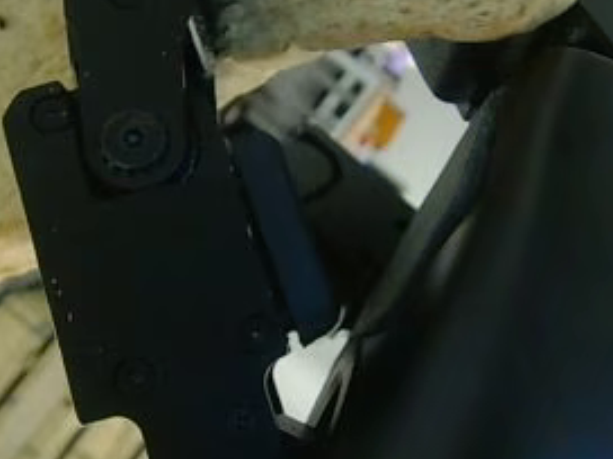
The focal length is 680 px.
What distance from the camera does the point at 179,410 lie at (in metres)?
0.073

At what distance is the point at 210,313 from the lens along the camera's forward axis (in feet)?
0.243

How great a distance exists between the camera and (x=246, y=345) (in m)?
0.074

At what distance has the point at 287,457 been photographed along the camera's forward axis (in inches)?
2.85

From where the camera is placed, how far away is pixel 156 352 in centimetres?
7.4

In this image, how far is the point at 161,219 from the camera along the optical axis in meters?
0.075

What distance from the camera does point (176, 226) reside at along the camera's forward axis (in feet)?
0.247

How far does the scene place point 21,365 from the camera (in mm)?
3037

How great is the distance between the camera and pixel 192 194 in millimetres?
76
